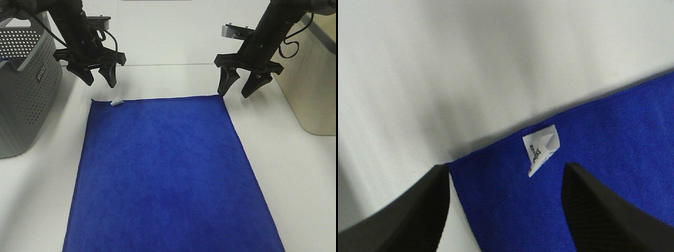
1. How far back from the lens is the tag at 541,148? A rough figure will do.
Roughly 170 mm.
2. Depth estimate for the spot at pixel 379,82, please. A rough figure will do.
Roughly 175 mm.
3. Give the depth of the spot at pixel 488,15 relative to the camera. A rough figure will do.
Roughly 178 mm.
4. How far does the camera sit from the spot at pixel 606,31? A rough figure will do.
Roughly 188 mm.
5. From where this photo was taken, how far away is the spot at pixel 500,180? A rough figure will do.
Roughly 193 mm.
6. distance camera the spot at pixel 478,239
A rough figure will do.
Roughly 197 mm.
